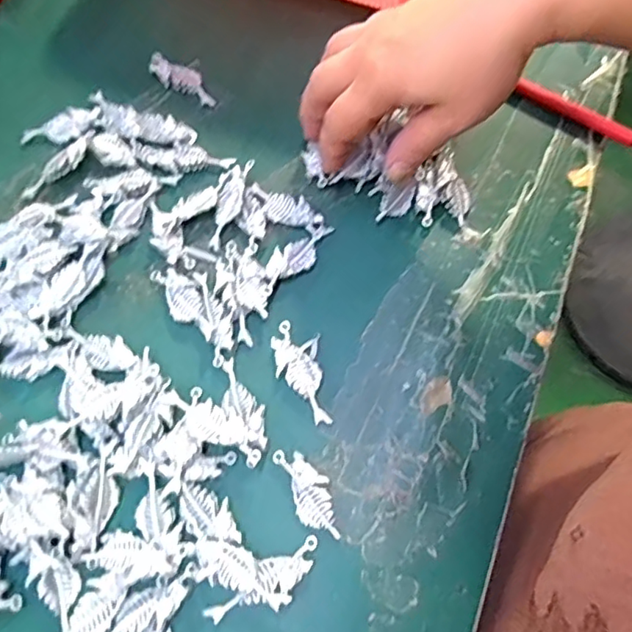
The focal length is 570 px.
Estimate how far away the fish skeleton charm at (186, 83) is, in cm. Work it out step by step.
Edge pixels: (148, 69), (216, 102)
Actual size ≈ 5.1 cm
Size in the image = √((216 - 148)² + (102 - 69)²) = 76 px
Depth = focal length · actual size / size in the image = 570 · 5.1 / 76 = 38.2 cm
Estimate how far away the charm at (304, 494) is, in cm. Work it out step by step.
Edge pixels: (298, 452), (337, 540)
Actual size ≈ 4.7 cm
Size in the image = √((337 - 298)² + (540 - 452)²) = 96 px
Depth = focal length · actual size / size in the image = 570 · 4.7 / 96 = 27.9 cm
